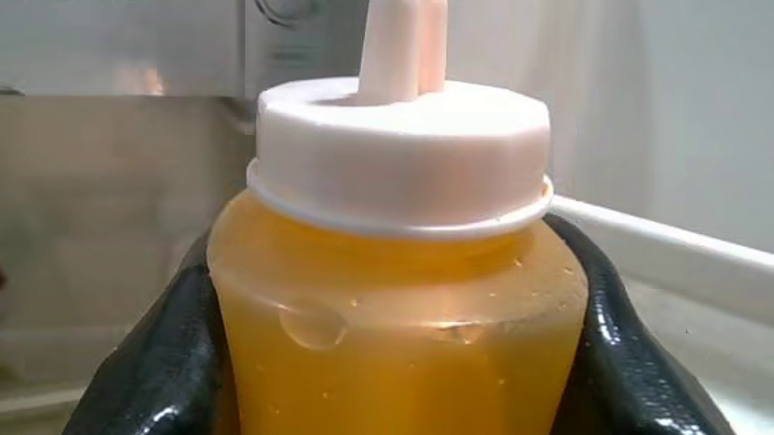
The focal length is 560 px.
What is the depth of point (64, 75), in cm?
28.9
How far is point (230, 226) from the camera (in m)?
0.071
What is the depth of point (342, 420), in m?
0.060
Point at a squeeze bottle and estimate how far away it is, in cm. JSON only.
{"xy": [402, 298], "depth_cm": 5.7}
